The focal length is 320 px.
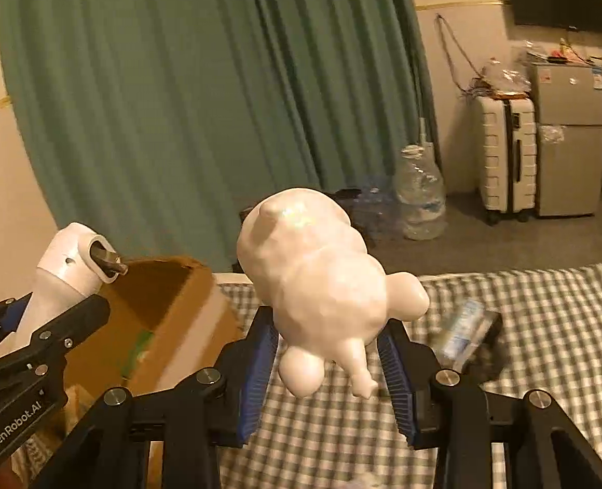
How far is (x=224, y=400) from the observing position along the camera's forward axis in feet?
0.24

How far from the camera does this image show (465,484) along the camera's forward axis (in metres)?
0.04

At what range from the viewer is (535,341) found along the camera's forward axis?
0.894 ft

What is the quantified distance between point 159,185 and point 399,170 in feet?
3.39

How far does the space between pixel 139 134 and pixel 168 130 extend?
0.15 m

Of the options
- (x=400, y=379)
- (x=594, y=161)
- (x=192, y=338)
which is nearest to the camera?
(x=400, y=379)

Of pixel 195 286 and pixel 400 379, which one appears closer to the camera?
pixel 400 379

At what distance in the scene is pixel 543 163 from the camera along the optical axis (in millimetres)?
1123

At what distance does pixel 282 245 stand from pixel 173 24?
1.44 meters

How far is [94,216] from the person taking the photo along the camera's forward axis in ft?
2.81

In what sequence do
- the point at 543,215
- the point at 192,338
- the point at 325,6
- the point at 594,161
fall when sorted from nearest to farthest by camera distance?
the point at 192,338, the point at 594,161, the point at 543,215, the point at 325,6

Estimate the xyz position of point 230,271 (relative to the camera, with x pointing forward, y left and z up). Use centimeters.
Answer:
(142.2, 32.1, -12.1)

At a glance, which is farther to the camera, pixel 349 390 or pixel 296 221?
pixel 349 390

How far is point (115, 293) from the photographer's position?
43.9 cm

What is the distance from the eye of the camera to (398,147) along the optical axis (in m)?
1.80

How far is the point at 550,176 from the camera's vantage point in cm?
113.7

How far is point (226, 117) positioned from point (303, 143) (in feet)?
2.11

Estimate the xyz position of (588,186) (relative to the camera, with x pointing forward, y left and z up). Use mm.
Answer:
(1066, -1393, 275)

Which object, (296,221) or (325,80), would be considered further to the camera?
(325,80)

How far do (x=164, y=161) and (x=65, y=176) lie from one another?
391 mm

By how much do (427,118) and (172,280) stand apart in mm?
1698

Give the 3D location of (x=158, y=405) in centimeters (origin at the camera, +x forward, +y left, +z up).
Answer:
(7.0, 3.8, -4.2)

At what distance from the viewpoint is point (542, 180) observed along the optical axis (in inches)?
46.09
